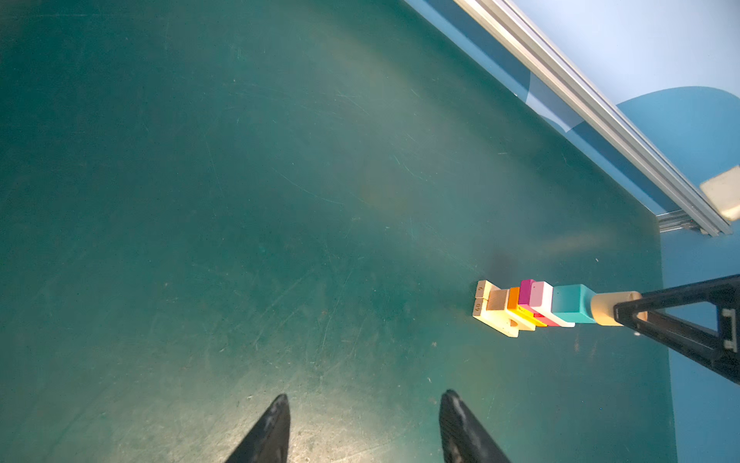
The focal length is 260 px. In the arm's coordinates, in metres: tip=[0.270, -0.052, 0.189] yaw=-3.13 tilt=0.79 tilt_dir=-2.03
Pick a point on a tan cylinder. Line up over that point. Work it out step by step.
Tan cylinder: at (605, 301)
Spot straight below the gripper: (287, 350)
Gap right in the image ~ 0.267 m
Gap up in the image ~ 0.041 m
Image right, in the arm's axes = (cos(yaw), sin(yaw)) = (cos(-3.13), sin(-3.13)) = (-1.000, -0.012)
Image up, in the arm's axes = (-sin(yaw), cos(yaw)) = (0.012, -1.000)
Move = gap right * image right + gap up * image up = 0.267 * (-1.000, -0.012) + 0.041 * (0.012, -1.000) = (-0.267, -0.044) m
Target = tip + move = (0.270, -0.052) + (-0.267, -0.044) = (0.003, -0.096) m
Length of the move = sqrt((-0.267)**2 + (-0.044)**2) = 0.271 m
Lined up before moving (within 0.02 m)? 0.271 >= 0.02, so no
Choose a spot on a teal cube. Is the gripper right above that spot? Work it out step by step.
Teal cube: at (571, 298)
Spot straight below the gripper: (287, 350)
Gap right in the image ~ 0.266 m
Gap up in the image ~ 0.045 m
Image right, in the arm's axes = (cos(yaw), sin(yaw)) = (cos(-3.13), sin(-3.13)) = (-1.000, -0.012)
Image up, in the arm's axes = (-sin(yaw), cos(yaw)) = (0.012, -1.000)
Move = gap right * image right + gap up * image up = 0.266 * (-1.000, -0.012) + 0.045 * (0.012, -1.000) = (-0.265, -0.048) m
Target = tip + move = (0.270, -0.052) + (-0.265, -0.048) = (0.005, -0.100) m
Length of the move = sqrt((-0.265)**2 + (-0.048)**2) = 0.269 m
Lined up (within 0.02 m)? 0.269 >= 0.02, so no
